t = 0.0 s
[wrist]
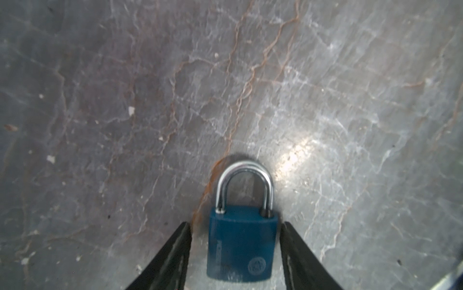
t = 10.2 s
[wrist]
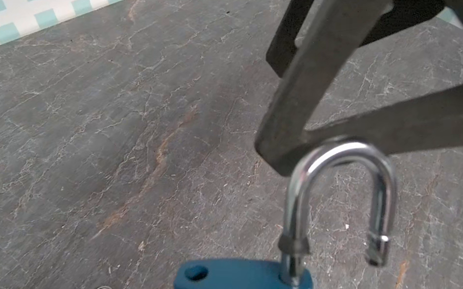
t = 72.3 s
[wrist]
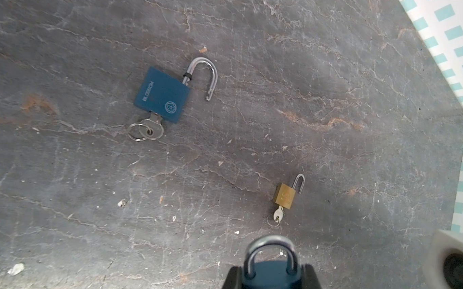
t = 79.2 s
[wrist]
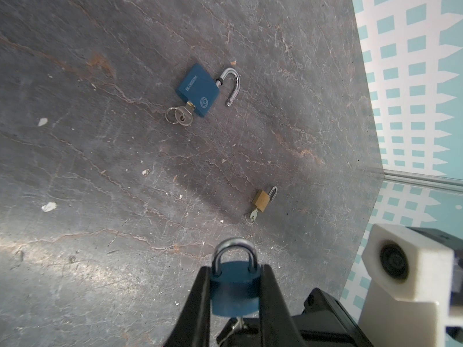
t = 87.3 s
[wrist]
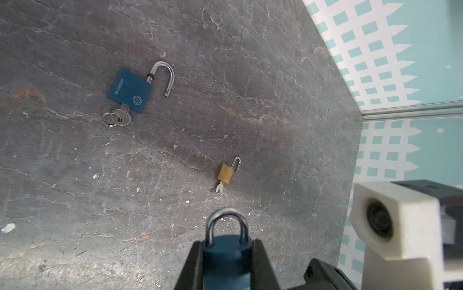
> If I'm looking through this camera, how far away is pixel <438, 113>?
It's about 25.2 in away.
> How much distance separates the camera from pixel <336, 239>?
23.9 in.
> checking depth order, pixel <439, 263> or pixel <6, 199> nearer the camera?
Pixel <439, 263>.
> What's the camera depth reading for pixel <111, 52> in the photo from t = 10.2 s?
About 18.5 in.
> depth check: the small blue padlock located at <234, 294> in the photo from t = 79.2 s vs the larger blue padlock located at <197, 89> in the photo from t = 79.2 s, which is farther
It's the larger blue padlock.
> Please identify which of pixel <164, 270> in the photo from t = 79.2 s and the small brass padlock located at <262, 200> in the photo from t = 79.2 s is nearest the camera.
That would be pixel <164, 270> in the photo from t = 79.2 s.
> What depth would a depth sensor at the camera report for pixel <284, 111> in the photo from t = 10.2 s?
That's 3.5 in.
